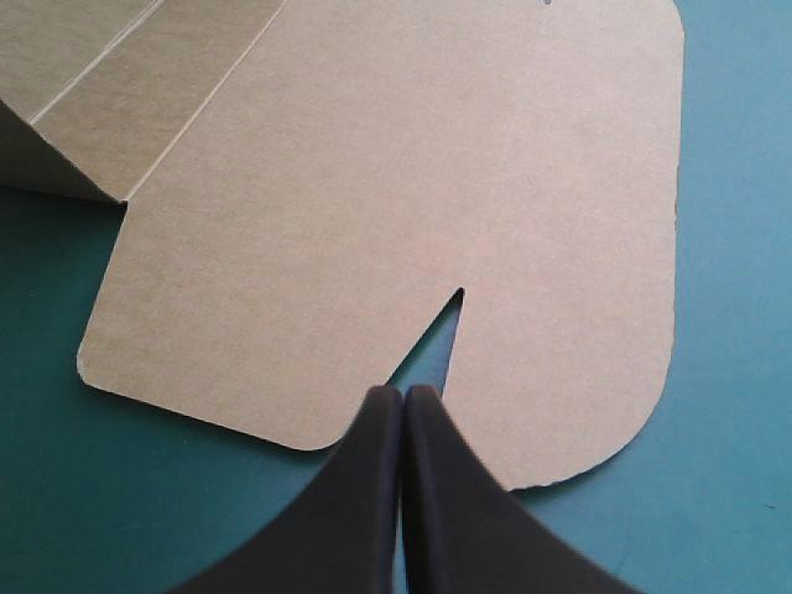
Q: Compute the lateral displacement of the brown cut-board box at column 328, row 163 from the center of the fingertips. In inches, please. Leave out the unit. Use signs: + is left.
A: 1.6
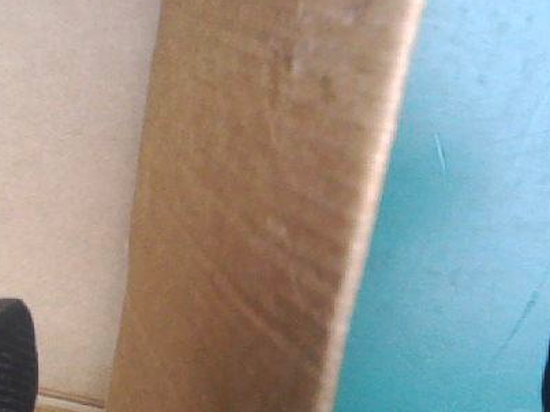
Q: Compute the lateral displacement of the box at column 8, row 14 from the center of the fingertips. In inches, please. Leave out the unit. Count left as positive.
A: 3.2
